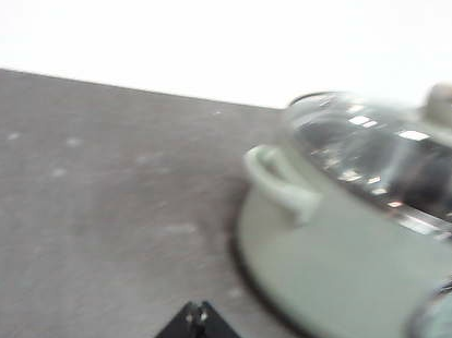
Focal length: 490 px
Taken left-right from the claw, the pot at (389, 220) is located 12 centimeters to the right.
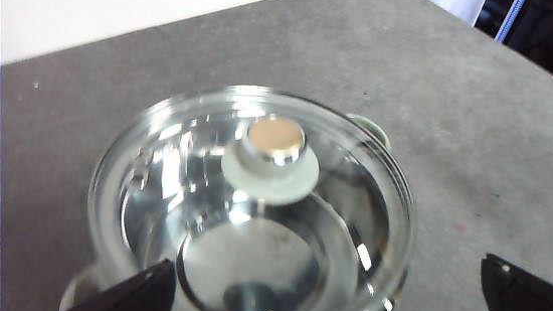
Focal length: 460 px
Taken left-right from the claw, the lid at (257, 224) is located 7 centimeters to the left.
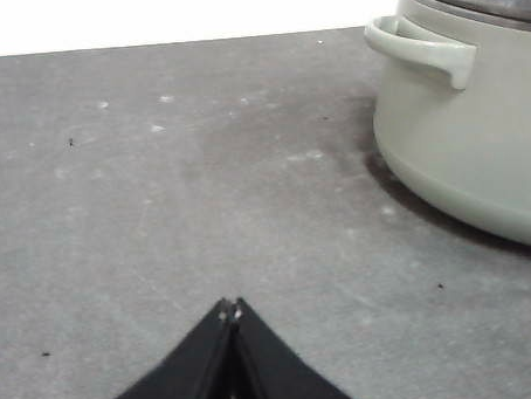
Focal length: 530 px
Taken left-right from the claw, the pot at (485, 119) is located 14 centimeters to the right.
